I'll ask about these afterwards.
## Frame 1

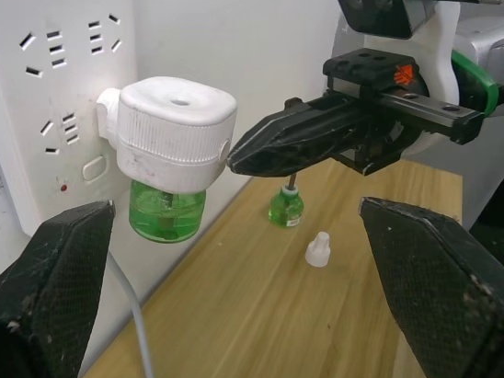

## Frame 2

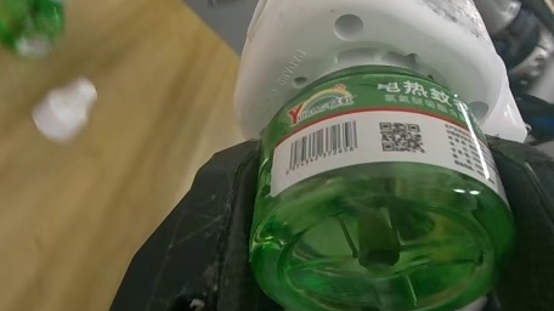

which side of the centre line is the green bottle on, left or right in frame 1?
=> left
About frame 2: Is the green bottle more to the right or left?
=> right
